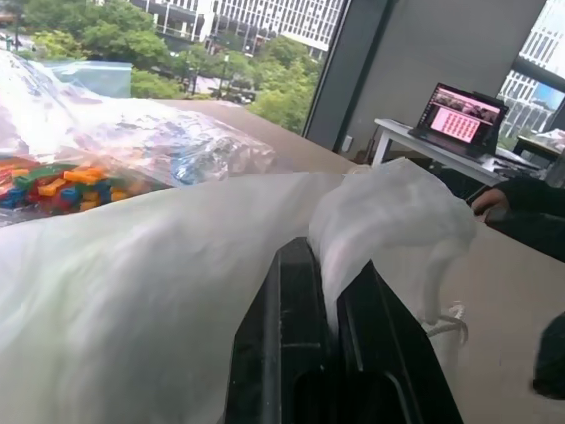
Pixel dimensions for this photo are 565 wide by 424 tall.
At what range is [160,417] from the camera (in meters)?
0.075

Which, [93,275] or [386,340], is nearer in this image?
[386,340]

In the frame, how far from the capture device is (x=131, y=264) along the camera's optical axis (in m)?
0.084

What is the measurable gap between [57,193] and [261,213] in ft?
0.637

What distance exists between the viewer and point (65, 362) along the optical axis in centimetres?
7.7

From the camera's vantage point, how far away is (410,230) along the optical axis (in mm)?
86

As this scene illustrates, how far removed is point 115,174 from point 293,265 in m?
0.236

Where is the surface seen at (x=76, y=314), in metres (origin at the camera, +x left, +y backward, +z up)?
(0.043, -0.080, -0.021)

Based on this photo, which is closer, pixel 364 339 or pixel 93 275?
pixel 364 339

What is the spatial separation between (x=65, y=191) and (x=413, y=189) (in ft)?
0.732

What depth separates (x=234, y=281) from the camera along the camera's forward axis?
89 mm

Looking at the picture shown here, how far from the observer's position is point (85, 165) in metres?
0.268

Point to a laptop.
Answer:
[456,113]

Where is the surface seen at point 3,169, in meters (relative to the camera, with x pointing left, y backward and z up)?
(0.171, -0.237, 0.026)

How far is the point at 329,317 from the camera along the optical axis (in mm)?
66

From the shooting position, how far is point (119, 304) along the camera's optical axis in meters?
0.079

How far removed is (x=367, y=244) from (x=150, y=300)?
0.046 m
